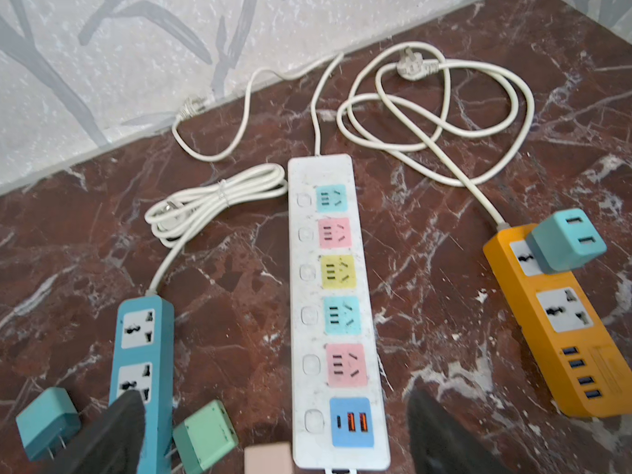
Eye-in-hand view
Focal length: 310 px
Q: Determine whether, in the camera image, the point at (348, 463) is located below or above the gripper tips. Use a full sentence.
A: The point at (348, 463) appears below the gripper tips in the camera image.
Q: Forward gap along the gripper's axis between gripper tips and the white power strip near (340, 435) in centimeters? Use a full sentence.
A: In the pointing direction, the distance still to close between the jaws and the white power strip near (340, 435) is 9.9cm.
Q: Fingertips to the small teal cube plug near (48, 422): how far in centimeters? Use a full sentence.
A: The gap from the gripper tips to the small teal cube plug near (48, 422) is around 31.9cm.
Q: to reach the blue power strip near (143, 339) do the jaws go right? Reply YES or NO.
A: NO
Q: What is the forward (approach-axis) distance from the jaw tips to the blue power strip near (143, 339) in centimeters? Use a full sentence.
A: The forward distance from the fingertips along the gripper's axis to the blue power strip near (143, 339) is 17.7cm.
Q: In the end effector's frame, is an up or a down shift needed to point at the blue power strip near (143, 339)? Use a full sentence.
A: For pointing at the blue power strip near (143, 339), the required vertical shift in the tool frame is down.
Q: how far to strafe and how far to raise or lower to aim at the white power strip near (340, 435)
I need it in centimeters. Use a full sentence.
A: The in-plane displacement between the gripper axis and the white power strip near (340, 435) amounts to 5.6cm to the right and 17.1cm down.
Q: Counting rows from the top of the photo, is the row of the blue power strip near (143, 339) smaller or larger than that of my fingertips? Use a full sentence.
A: The row number is smaller for the blue power strip near (143, 339).
